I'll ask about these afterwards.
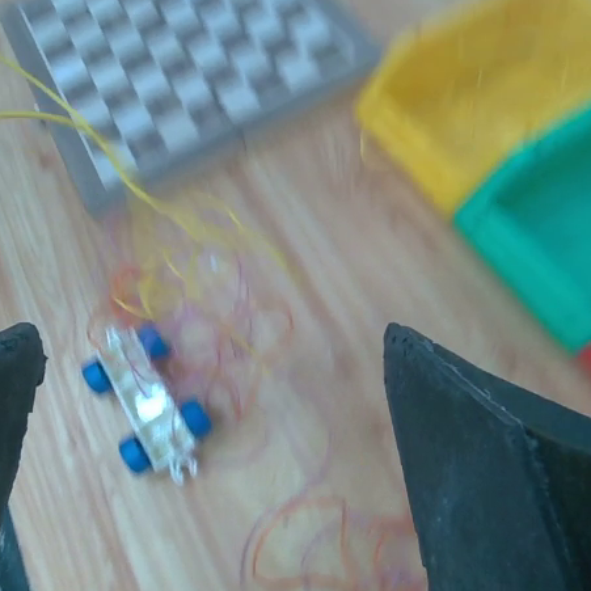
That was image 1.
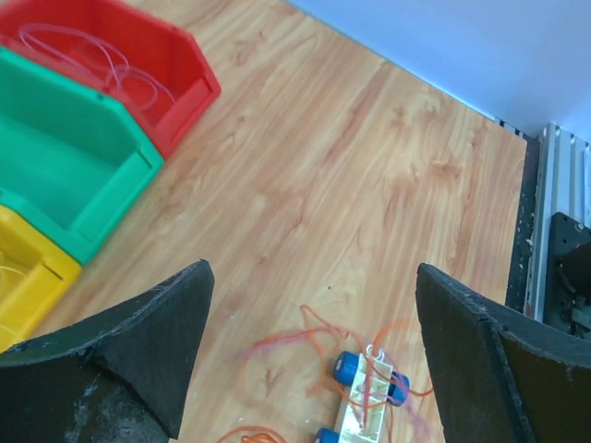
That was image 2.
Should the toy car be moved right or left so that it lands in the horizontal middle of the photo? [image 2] left
